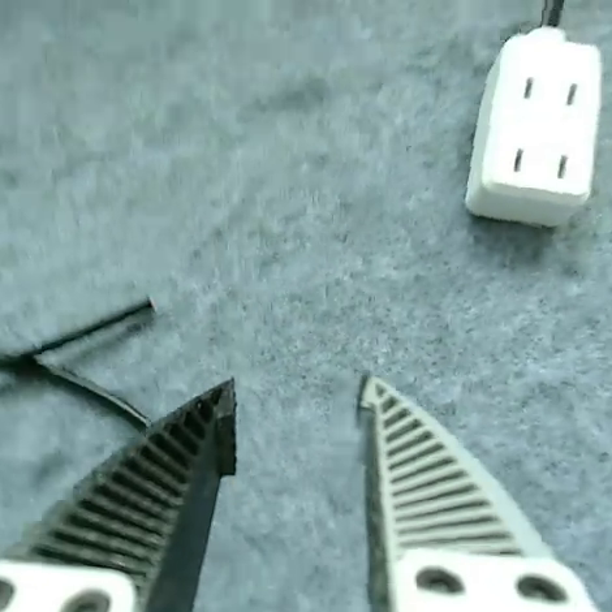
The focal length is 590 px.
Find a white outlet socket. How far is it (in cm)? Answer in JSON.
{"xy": [534, 126], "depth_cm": 16.5}
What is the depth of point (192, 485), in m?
0.100
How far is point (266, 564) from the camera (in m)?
0.165
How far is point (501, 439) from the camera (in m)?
0.165
